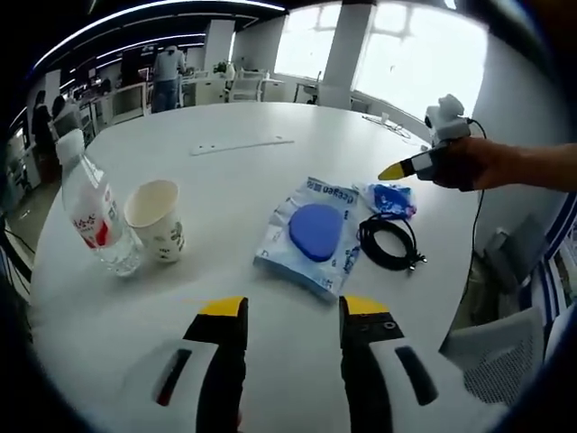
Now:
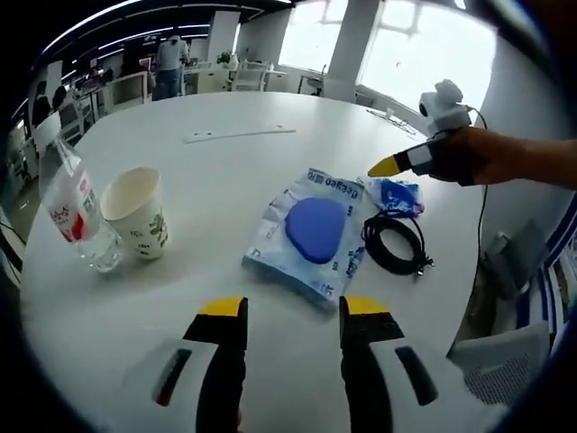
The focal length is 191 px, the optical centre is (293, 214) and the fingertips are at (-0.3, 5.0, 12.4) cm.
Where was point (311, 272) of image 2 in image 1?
[312, 268]
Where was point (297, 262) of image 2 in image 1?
[301, 260]
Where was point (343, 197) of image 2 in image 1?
[339, 202]
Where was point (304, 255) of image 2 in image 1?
[306, 255]
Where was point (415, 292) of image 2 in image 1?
[408, 286]
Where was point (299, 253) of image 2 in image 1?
[302, 253]
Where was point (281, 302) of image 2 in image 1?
[288, 296]
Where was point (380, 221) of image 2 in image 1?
[375, 223]
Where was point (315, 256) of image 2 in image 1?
[316, 255]
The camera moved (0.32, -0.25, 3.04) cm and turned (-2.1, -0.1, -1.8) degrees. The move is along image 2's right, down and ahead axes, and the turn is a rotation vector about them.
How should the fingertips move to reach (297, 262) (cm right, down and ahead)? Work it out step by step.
Match in image 1: (301, 260)
Lens distortion: small
Without the rotation = (301, 260) rotated by (2.1, 0.1, 1.8) degrees = (300, 253)
Parallax in y = 253 − 262 = -9 px, too small to triangulate
Estimated depth ≈ 19.3 cm
Right of the camera = (x − centre x) × depth ÷ focal length = (297 − 293) × 19.3 ÷ 191 = 0.4 cm
Down from the camera = (y − centre y) × depth ÷ focal length = (262 − 214) × 19.3 ÷ 191 = 4.9 cm
From the fingertips = (right, down, depth) − fingertips = (0.4, 4.9, 19.3) − (-0.3, 5.0, 12.4) = (0.7, -0.1, 6.9) cm
Would the fingertips close on that exact spot? no
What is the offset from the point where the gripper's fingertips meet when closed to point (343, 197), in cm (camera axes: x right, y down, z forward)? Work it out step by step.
Match in image 1: (339, 202)
Lens distortion: small
Without the rotation = (339, 202) rotated by (2.1, 0.1, 1.8) degrees = (340, 196)
Parallax in x = 340 − 343 = -3 px, too small to triangulate
Estimated depth ≈ 28.8 cm
Right of the camera = (x − centre x) × depth ÷ focal length = (343 − 293) × 28.8 ÷ 191 = 7.5 cm
Down from the camera = (y − centre y) × depth ÷ focal length = (197 − 214) × 28.8 ÷ 191 = -2.6 cm
From the fingertips = (right, down, depth) − fingertips = (7.5, -2.6, 28.8) − (-0.3, 5.0, 12.4) = (7.8, -7.6, 16.4) cm
Would the fingertips close on that exact spot? no
